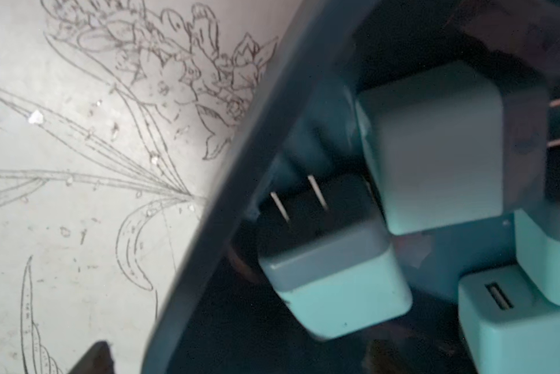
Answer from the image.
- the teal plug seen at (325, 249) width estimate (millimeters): 39
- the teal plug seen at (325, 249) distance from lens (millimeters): 118
